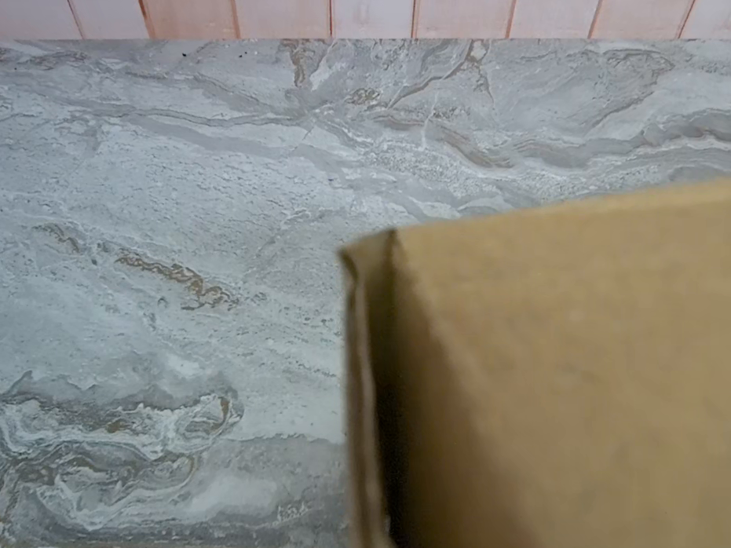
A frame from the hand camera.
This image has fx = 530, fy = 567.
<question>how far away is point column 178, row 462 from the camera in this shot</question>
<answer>~22.3 centimetres.</answer>
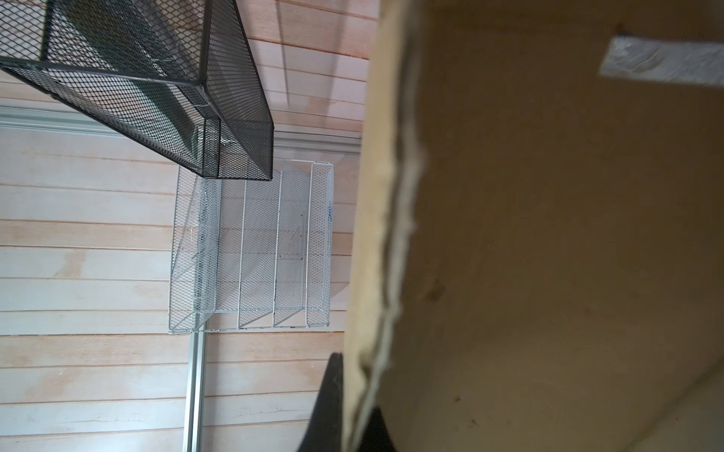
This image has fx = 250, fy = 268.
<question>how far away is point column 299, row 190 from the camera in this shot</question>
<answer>~62.6 centimetres.</answer>
